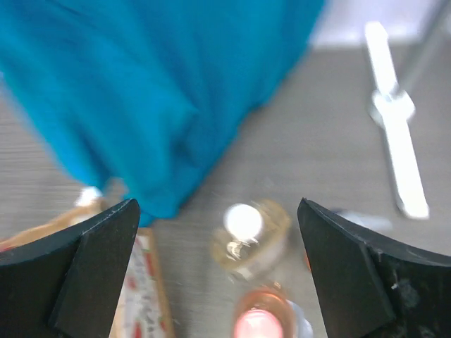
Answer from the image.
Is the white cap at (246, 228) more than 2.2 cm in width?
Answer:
yes
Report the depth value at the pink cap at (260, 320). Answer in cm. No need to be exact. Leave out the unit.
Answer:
19
